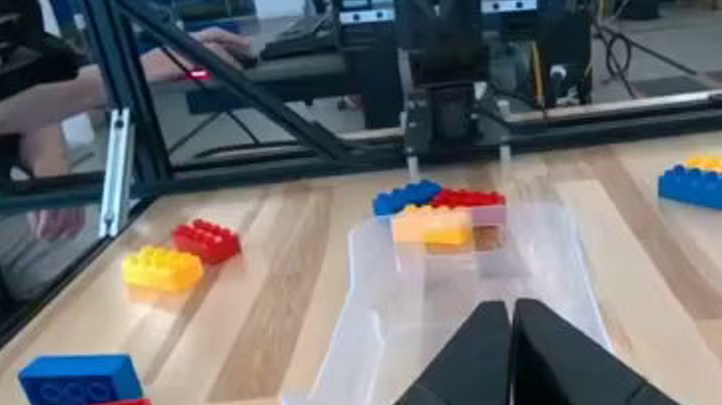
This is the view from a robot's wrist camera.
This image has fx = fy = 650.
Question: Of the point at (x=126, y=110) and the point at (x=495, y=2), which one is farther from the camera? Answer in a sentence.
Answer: Between the point at (x=495, y=2) and the point at (x=126, y=110), the greater distance from the camera belongs to the point at (x=126, y=110).

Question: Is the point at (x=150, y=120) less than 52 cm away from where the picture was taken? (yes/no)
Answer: no

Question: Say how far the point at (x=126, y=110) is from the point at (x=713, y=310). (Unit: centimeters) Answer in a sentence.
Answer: The distance from the point at (x=126, y=110) to the point at (x=713, y=310) is 63.6 cm.

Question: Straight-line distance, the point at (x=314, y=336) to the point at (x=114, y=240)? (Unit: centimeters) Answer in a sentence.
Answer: The Euclidean distance from the point at (x=314, y=336) to the point at (x=114, y=240) measures 31.7 cm.

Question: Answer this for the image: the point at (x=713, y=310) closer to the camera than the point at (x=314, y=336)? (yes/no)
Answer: yes

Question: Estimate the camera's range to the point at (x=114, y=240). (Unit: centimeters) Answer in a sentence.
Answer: The distance between the lens and the point at (x=114, y=240) is 68.3 cm.

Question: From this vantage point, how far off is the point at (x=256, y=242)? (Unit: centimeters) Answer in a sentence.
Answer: The camera is separated from the point at (x=256, y=242) by 62.4 cm.

